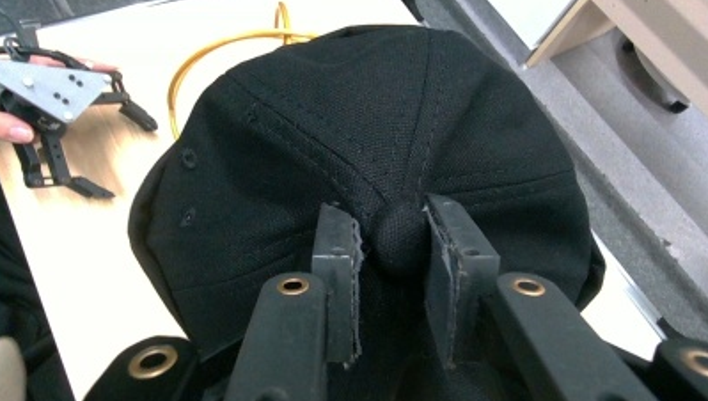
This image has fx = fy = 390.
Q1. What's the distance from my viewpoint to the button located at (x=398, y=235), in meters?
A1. About 0.093m.

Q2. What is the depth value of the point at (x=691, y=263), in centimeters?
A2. About 132.6cm.

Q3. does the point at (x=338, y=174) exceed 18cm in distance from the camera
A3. No.

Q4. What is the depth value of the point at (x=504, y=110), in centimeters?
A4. About 13.9cm.

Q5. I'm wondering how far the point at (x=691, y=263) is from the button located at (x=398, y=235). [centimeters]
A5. About 170.9cm.

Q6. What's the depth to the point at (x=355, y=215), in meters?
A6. About 0.097m.

